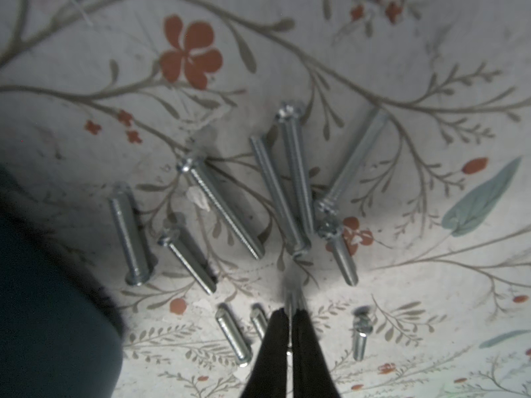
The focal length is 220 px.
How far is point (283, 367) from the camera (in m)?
0.065
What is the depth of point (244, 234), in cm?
8.1
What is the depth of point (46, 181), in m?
0.071
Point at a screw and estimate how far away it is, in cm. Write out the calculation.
Pixel: (190, 165)
Edges: (185, 157), (263, 247)
Apparent span = sqrt((263 - 185)^2 + (247 - 157)^2) = 119 px
True span ≈ 4.0 cm
Depth = focal length * true span / apparent span = 220 * 4.0 / 119 = 7.4 cm
